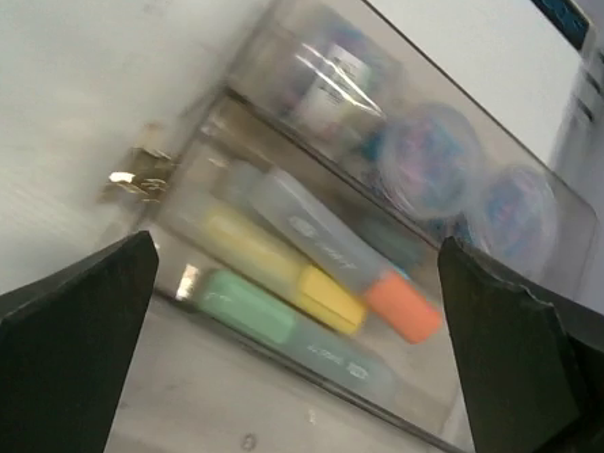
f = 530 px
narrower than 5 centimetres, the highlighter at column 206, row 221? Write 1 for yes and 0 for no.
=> 1
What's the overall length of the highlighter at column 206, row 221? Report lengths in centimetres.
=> Approx. 11.1 centimetres.
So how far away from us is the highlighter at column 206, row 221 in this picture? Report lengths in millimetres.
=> Approx. 248 millimetres.
